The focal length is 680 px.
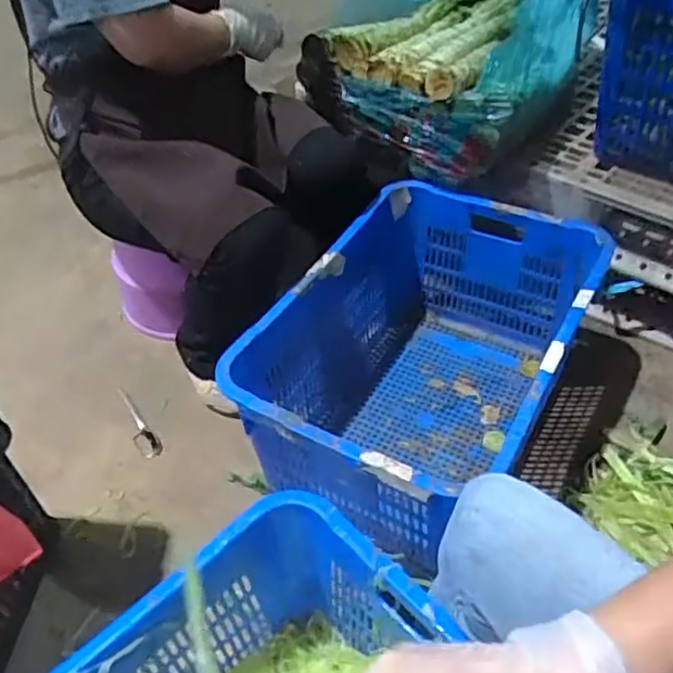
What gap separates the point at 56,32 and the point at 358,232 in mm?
562

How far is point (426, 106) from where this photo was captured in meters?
1.150

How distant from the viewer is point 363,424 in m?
1.212

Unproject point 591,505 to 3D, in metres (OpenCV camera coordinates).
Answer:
(0.385, 0.256, 1.030)

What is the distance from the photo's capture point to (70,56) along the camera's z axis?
3.440 feet

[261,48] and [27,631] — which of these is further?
[261,48]

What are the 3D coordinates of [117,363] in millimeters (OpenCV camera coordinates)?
(-435, 53, 1352)

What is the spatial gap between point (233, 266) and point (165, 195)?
14.6 cm

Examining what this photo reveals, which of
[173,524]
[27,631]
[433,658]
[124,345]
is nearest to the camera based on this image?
[433,658]

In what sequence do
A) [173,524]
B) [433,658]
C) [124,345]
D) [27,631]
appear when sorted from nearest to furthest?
[433,658] < [27,631] < [173,524] < [124,345]

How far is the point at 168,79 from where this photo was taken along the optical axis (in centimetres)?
103.1

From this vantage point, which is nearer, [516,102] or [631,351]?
[516,102]

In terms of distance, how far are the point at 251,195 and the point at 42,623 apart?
2.325 ft

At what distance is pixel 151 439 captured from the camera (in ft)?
4.000

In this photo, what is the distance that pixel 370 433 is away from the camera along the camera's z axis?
1.198 m

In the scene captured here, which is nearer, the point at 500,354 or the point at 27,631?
the point at 27,631

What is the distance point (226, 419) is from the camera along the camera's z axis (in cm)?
123.8

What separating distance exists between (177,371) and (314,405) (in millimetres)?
303

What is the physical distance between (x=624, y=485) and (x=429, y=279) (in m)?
0.526

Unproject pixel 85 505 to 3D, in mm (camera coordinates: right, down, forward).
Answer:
(-419, 282, 1135)

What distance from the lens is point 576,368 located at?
1.277m

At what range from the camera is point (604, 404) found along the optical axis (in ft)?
3.991

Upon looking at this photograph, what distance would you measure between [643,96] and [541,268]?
0.325 meters
